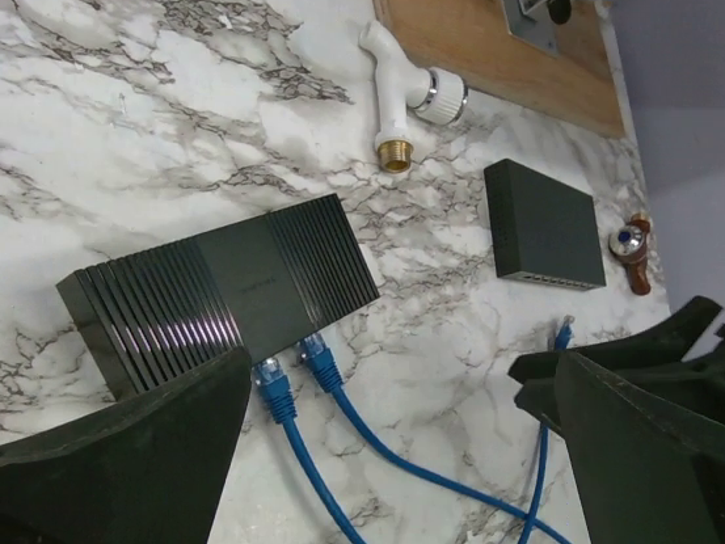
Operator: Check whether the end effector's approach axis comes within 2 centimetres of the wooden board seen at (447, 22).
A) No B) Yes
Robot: A) No
